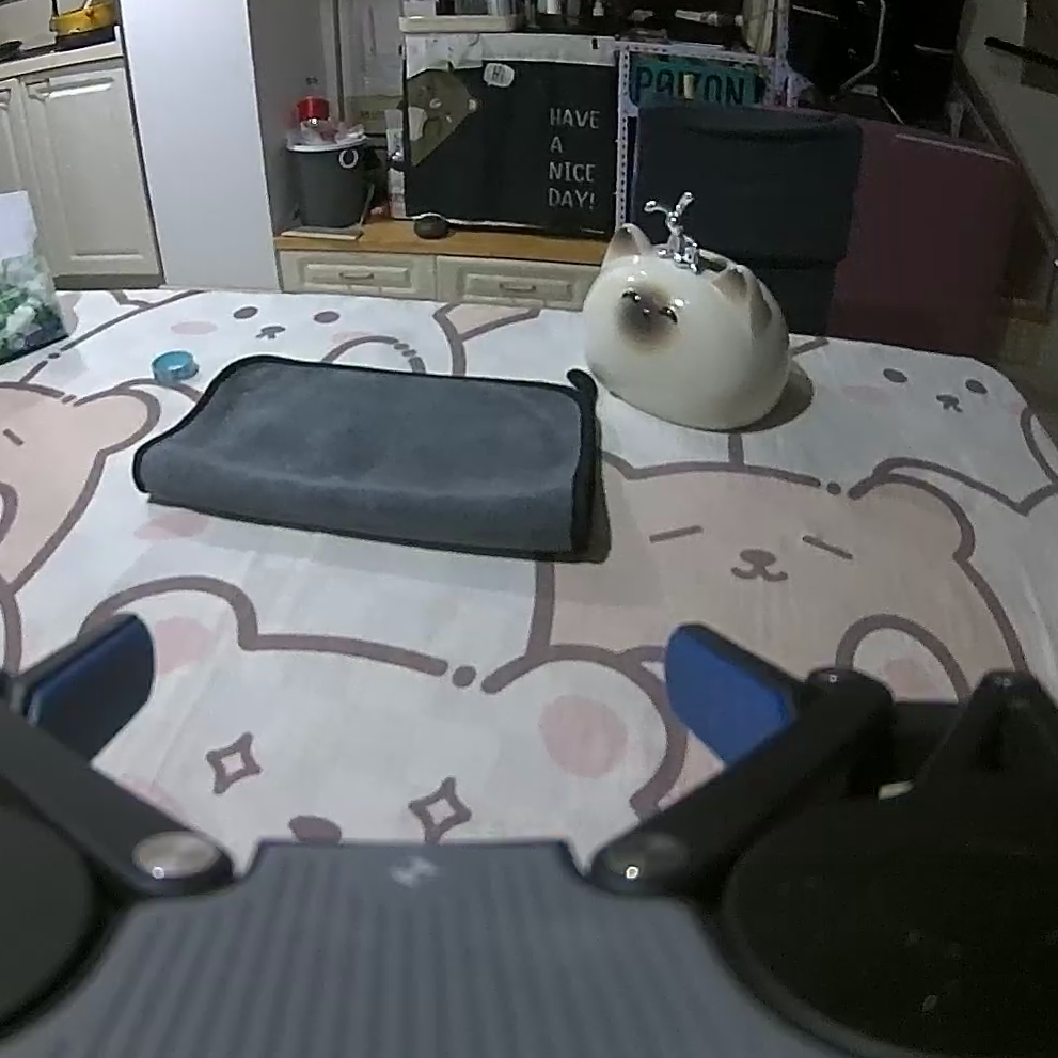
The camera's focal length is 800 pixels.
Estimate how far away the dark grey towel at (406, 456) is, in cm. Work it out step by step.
True span: about 30.5 cm
Endpoints: (146, 444), (596, 465)
Span in the image = sqrt((596 - 146)^2 + (465 - 444)^2) = 450 px
Distance from the camera = focal length * true span / span in the image = 800 * 30.5 / 450 = 54.2 cm
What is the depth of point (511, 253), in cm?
223.1
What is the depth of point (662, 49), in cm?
182.7
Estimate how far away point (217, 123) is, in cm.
221.6
